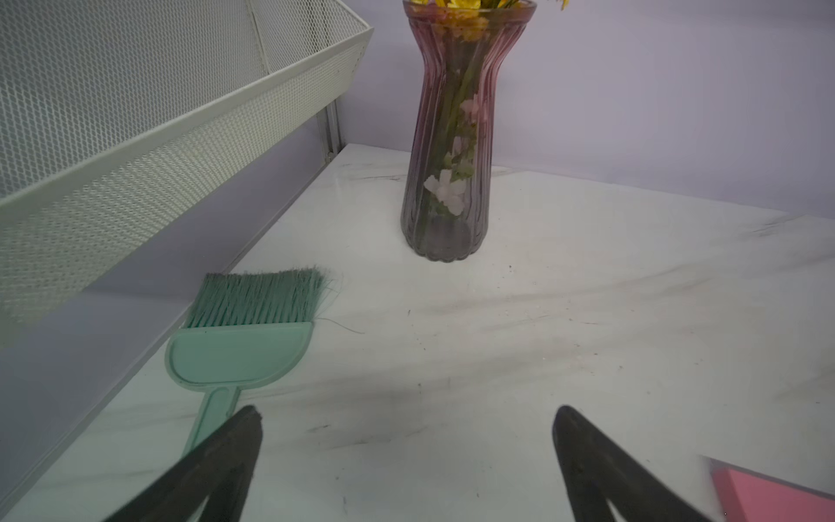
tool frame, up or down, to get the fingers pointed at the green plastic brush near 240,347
down
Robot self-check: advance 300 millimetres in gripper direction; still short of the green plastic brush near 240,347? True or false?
false
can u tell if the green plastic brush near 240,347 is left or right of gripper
left
